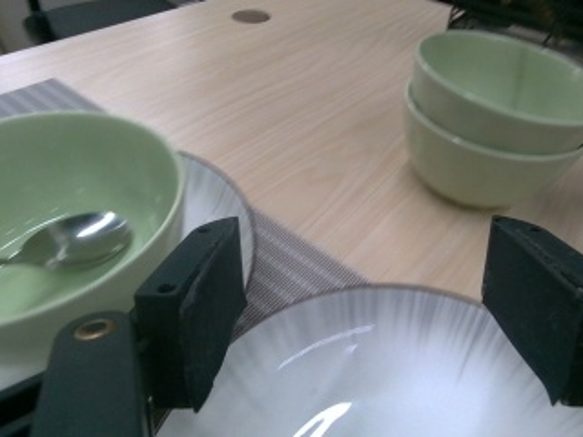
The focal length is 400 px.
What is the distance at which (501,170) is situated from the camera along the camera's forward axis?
0.695 ft

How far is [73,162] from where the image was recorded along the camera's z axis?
0.709 ft

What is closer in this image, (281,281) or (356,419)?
(356,419)

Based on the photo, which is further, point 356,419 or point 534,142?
point 534,142

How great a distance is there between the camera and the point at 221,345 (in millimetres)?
85

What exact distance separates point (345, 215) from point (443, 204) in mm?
71

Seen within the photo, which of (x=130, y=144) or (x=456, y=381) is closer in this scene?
(x=456, y=381)

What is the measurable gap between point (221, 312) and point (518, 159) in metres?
0.190

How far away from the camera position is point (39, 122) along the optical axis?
0.204m

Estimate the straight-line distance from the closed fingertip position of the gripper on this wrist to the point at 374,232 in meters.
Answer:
0.144

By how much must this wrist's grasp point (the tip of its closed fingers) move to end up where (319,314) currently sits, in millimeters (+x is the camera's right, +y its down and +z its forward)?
(-8, 35, 58)

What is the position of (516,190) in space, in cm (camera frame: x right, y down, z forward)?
(13.6, -1.7, 22.7)

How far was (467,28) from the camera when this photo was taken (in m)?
0.462

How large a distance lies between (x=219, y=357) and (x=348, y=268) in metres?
0.155

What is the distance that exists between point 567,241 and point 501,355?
134 mm

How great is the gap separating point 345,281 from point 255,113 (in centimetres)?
18.7

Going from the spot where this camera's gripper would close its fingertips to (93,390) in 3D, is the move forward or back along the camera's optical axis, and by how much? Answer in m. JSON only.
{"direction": "back", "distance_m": 0.056}

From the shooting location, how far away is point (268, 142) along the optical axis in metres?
0.317

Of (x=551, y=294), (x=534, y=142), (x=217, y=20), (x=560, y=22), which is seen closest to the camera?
(x=551, y=294)

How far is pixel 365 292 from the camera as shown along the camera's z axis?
0.562 ft

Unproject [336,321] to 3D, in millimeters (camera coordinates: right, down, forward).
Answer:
(20, 45, 172)

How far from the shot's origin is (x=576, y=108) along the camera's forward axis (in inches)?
9.53

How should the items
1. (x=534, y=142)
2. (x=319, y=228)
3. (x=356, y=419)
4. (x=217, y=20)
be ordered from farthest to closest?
(x=217, y=20)
(x=319, y=228)
(x=534, y=142)
(x=356, y=419)

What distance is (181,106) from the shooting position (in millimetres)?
354

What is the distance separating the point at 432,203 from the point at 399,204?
2.4 cm

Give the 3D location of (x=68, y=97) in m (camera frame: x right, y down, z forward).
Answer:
(-0.195, -0.106, 0.361)

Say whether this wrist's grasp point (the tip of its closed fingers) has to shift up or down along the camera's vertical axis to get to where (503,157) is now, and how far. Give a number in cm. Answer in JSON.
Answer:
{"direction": "up", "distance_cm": 4.0}
